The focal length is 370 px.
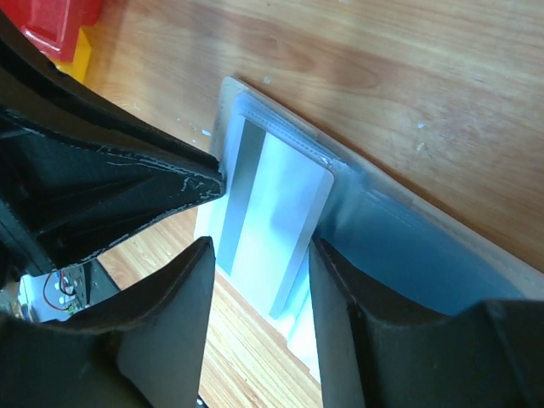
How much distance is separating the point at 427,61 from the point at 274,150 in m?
0.063

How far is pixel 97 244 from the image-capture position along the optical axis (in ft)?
0.503

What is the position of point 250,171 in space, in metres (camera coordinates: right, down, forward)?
(-0.010, -0.015, 0.162)

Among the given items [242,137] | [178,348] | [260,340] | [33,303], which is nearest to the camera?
[178,348]

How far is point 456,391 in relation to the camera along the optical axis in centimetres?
4.0

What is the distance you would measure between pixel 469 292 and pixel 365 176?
0.049m

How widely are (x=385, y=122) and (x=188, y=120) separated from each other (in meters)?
0.119

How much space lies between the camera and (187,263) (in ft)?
0.358

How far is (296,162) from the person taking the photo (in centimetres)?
14.2

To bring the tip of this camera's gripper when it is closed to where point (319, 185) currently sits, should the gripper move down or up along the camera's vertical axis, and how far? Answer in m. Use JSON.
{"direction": "up", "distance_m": 0.024}

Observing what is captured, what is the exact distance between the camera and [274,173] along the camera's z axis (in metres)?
0.152

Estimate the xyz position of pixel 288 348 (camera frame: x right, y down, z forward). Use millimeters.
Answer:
(9, 76, 192)

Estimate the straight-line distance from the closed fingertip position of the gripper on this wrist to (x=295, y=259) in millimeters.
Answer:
23

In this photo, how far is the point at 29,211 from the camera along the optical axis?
0.129 meters

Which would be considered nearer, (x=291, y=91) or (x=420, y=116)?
(x=420, y=116)

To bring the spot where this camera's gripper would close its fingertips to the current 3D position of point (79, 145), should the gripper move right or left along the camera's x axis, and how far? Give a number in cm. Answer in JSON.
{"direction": "left", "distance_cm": 5.5}

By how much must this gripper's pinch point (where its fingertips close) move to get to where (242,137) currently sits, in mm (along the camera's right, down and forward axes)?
(-2, -46, 10)

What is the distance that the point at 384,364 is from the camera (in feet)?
0.179

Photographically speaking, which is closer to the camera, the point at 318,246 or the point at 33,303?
the point at 318,246

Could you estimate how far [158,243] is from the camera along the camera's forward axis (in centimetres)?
27.1

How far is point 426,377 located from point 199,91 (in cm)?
17.5

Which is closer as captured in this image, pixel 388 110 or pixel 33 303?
pixel 388 110

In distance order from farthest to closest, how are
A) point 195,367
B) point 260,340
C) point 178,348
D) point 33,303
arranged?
point 33,303 → point 260,340 → point 195,367 → point 178,348

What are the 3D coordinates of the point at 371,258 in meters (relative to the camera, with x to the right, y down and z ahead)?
(0.036, 0.020, 0.134)

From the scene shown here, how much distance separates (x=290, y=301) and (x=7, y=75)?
0.137 metres

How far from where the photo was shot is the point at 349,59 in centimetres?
12.7

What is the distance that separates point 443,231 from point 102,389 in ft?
0.336
